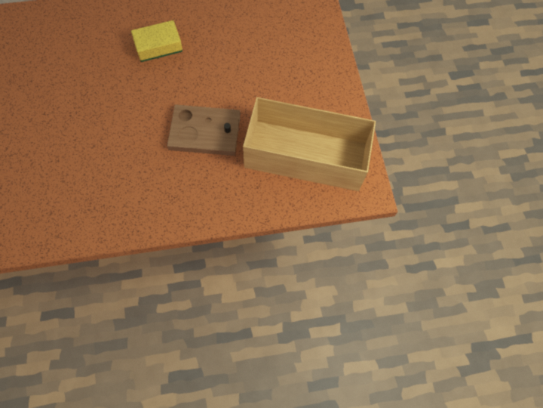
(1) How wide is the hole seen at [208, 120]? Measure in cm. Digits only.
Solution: 1.4
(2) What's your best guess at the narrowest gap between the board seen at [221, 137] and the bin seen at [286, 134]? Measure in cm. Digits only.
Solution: 2.5
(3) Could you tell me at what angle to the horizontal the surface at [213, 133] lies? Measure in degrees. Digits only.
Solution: 0
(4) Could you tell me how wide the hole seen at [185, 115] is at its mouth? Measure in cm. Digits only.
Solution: 3.0
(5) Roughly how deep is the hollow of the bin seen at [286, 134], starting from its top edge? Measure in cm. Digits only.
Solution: 9.0
